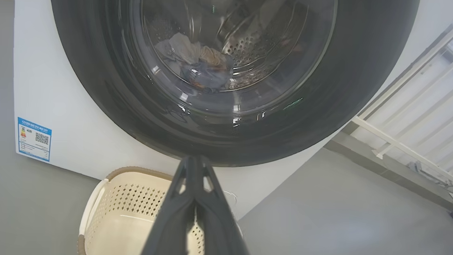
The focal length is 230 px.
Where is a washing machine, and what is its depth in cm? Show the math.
Location: (258, 54)
Edge pixels: (14, 88), (383, 88)
Apparent size = 383 - 14 = 369 px
Actual size ≈ 61.1 cm
Distance from the camera = focal length * actual size / apparent size = 230 * 61.1 / 369 = 38.1 cm
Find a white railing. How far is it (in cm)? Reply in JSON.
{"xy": [432, 118], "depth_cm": 135.5}
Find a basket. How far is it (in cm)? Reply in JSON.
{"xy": [125, 200], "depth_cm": 51.6}
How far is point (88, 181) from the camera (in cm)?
55.5
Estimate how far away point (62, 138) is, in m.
0.475
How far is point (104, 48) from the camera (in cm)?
33.4
